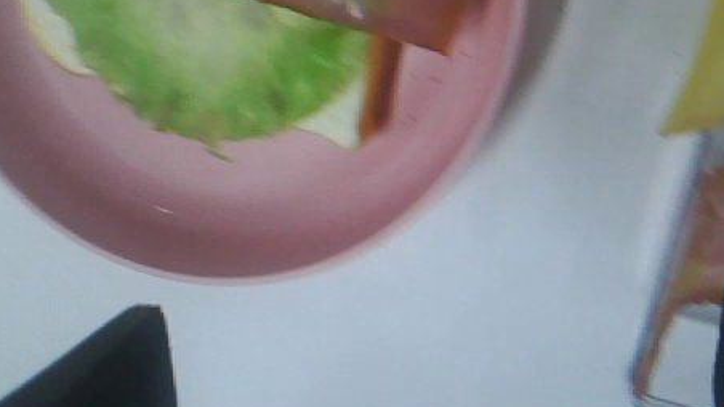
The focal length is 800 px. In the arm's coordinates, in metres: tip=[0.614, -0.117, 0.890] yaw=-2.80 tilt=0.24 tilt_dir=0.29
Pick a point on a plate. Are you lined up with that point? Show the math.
Plate: at (143, 194)
Where the gripper would land: (529, 80)
Error right in the picture ~ -0.138 m
Error up in the picture ~ -0.050 m
Picture right, in the arm's axes = (cos(yaw), sin(yaw)) = (cos(-2.80), sin(-2.80)) = (-0.942, -0.335)
Picture up, in the arm's axes = (-sin(yaw), cos(yaw)) = (0.335, -0.942)
Move = error right * picture right + error up * picture up = -0.138 * (-0.942, -0.335) + (-0.050) * (0.335, -0.942) = (0.113, 0.093) m
New position = tip + move = (0.614, -0.117) + (0.113, 0.093) = (0.727, -0.024) m
Distance to move = sqrt(0.113**2 + 0.093**2) = 0.146 m
Lined up (within 0.02 m)? 0.146 >= 0.02, so no
